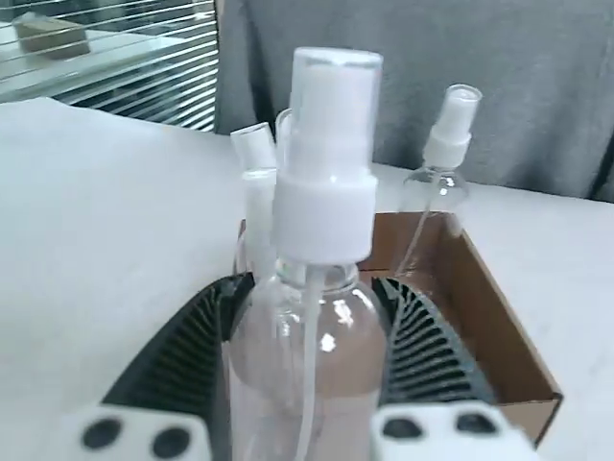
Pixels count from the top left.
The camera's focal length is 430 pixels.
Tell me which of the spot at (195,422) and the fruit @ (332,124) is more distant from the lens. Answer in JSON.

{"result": null}

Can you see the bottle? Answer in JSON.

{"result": true}

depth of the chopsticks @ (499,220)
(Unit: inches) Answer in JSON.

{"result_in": null}

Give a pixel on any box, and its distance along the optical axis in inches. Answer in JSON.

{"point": [489, 299], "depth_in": 10.4}

